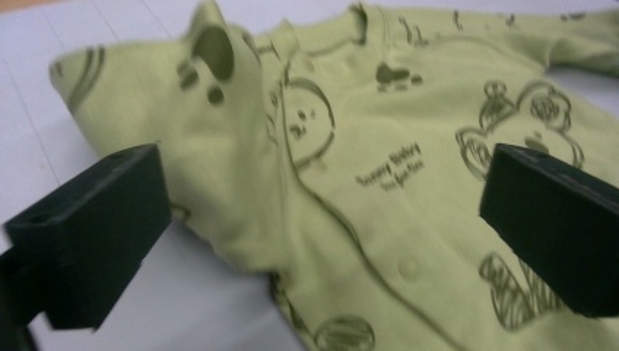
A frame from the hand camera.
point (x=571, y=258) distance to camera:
6.4 centimetres
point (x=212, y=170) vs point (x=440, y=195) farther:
Point (x=440, y=195)
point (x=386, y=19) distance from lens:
23.3 centimetres
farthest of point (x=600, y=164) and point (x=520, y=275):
Point (x=600, y=164)
